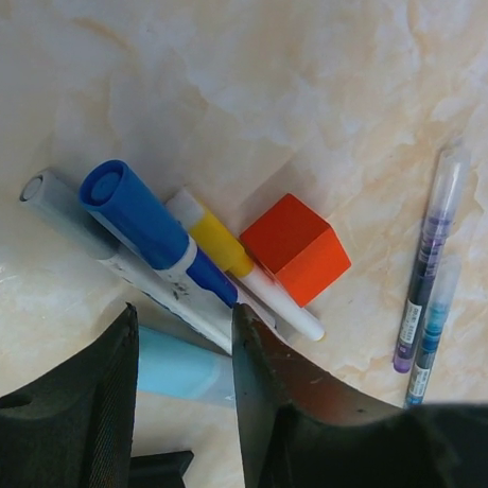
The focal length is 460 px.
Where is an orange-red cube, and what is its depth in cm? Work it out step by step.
Location: (292, 243)
Edges: (265, 213), (330, 283)
Span in pixels = √((330 - 265)² + (283 - 213)²) = 96 px
Actual span ≈ 3.4 cm
Depth = focal length · actual span / span in pixels = 460 · 3.4 / 96 = 16.3 cm
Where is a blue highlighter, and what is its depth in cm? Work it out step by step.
Location: (120, 202)
Edges: (142, 258), (177, 222)
Span in pixels = √((177 - 142)² + (258 - 222)²) = 50 px
Actual span ≈ 1.3 cm
Depth = focal length · actual span / span in pixels = 460 · 1.3 / 50 = 12.0 cm
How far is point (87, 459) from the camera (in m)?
0.064
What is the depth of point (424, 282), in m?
0.227
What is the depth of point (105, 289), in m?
0.159
